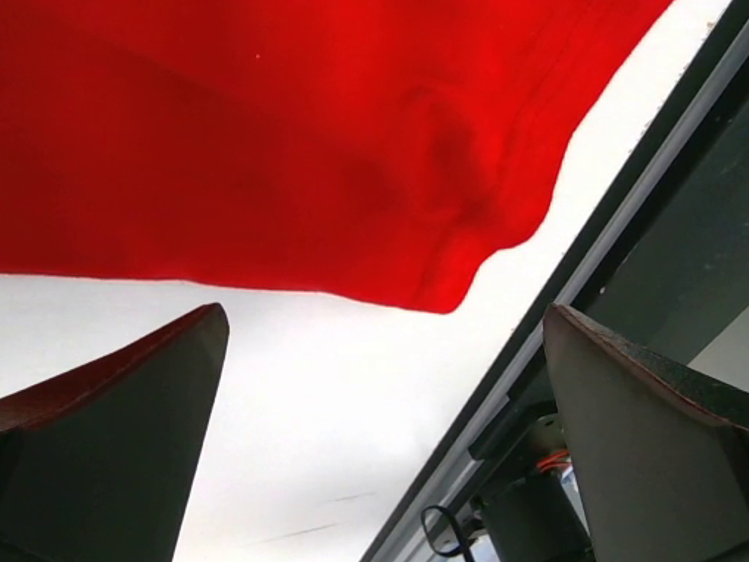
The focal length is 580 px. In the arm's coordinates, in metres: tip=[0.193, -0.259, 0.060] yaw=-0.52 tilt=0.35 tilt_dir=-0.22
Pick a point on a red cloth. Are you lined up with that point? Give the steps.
Red cloth: at (283, 89)
Spot straight below the gripper: (336, 211)
Error right in the image ~ -0.012 m
Error up in the image ~ 0.045 m
Image right, in the arm's axes = (cos(yaw), sin(yaw)) = (cos(-0.52), sin(-0.52)) = (0.868, -0.497)
Image up, in the arm's axes = (-sin(yaw), cos(yaw)) = (0.497, 0.868)
Move = error right * image right + error up * image up = -0.012 * (0.868, -0.497) + 0.045 * (0.497, 0.868) = (0.012, 0.045) m
Target = tip + move = (0.193, -0.259) + (0.012, 0.045) = (0.205, -0.214) m
Distance to move = sqrt(0.012**2 + 0.045**2) = 0.047 m
Lined up (within 0.02 m)? 0.047 >= 0.02, so no
